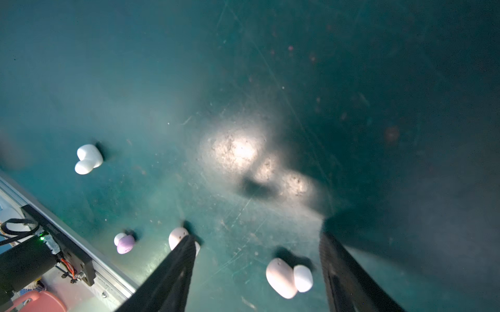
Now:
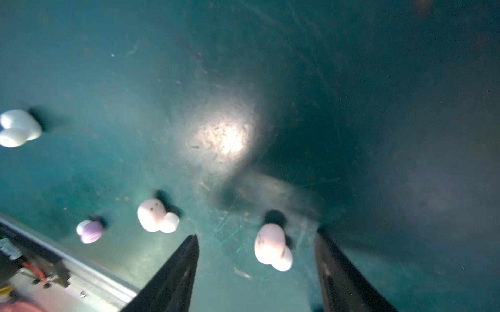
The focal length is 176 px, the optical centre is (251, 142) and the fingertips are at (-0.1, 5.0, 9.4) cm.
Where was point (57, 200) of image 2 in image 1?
[100, 212]
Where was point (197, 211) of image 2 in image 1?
[215, 243]
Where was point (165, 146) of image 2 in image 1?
[197, 190]
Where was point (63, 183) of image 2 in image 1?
[109, 200]
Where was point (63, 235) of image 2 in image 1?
[98, 240]
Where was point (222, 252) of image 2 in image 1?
[233, 281]
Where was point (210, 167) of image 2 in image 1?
[230, 212]
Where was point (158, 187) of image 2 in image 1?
[186, 218]
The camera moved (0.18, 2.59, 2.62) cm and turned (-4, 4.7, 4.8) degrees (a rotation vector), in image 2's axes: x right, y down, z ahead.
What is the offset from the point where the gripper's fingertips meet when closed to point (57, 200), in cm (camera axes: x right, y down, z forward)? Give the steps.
In image 1: (100, 212)
Lens distortion: small
With the camera's turn undone = (100, 212) rotated by (4, -4.7, -4.8) degrees = (84, 216)
Shift in x = 84 - 57 = 27 px
Pixels from centre = 84 - 251 = -167 px
Depth = (focal length · move right - pixels from centre · move ahead) / shift = (176 · 0.18 - (-167) · 2.62) / 27 = (31.68 - (-437.54)) / 27 = 469.22 / 27 = 17.4 cm
Right of the camera ≈ -19.3 cm
Down from the camera ≈ 5.5 cm
From the fingertips = (right, down, depth) - fingertips = (-19.3, 5.5, 17.4) - (-0.1, 5.0, 9.4) = (-19.2, 0.5, 8.0) cm
Between the fingers? no
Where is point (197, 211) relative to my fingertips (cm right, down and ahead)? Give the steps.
In image 1: (215, 243)
Lens distortion: small, but non-square pixels can throw off triangulation
Estimated depth ≈ 11.7 cm
Right of the camera ≈ -3.6 cm
Down from the camera ≈ 4.3 cm
From the fingertips = (right, down, depth) - fingertips = (-3.6, 4.3, 11.7) - (-0.1, 5.0, 9.4) = (-3.5, -0.7, 2.3) cm
Between the fingers? no
